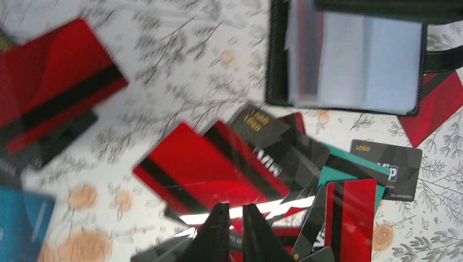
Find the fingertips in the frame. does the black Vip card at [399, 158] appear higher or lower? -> Higher
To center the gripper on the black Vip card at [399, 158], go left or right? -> Right
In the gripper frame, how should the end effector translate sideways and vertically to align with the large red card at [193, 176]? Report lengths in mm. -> 32 mm left and 36 mm down
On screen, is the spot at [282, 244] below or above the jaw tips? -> Below
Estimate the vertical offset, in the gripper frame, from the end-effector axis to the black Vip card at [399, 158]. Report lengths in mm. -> 50 mm down
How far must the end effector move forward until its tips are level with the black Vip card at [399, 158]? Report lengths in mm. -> 127 mm
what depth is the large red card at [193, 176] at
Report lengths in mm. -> 179 mm
